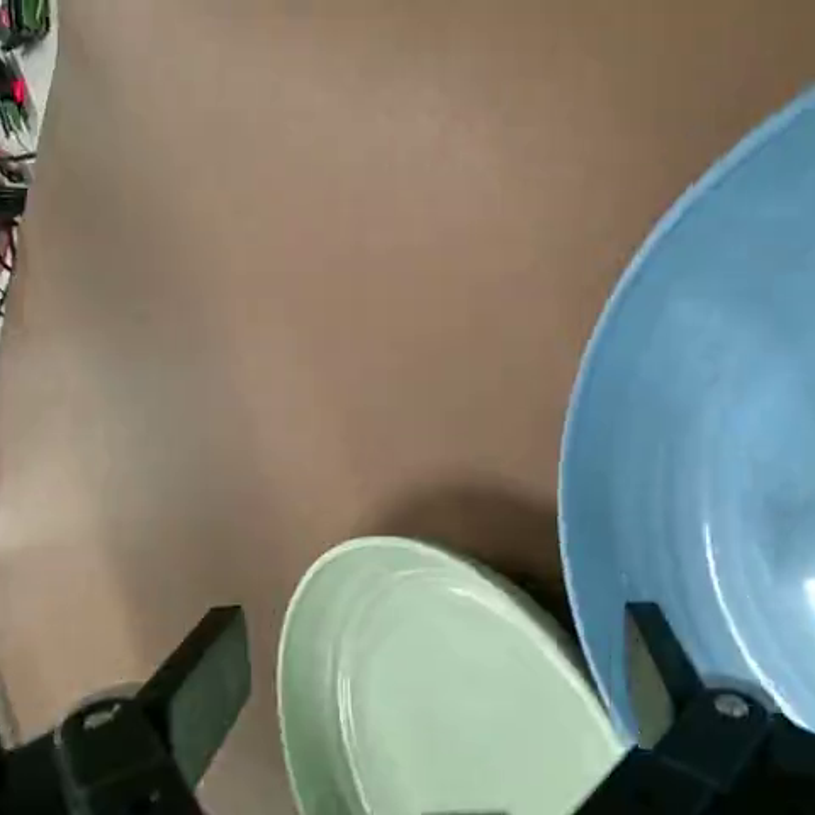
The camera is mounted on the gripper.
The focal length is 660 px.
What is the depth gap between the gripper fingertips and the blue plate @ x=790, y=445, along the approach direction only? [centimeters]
1.2 centimeters

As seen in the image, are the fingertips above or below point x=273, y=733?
above

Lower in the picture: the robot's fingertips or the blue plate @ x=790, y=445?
the robot's fingertips

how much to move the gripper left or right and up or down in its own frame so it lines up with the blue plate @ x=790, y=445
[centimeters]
right: 8.6 centimeters and up: 4.5 centimeters

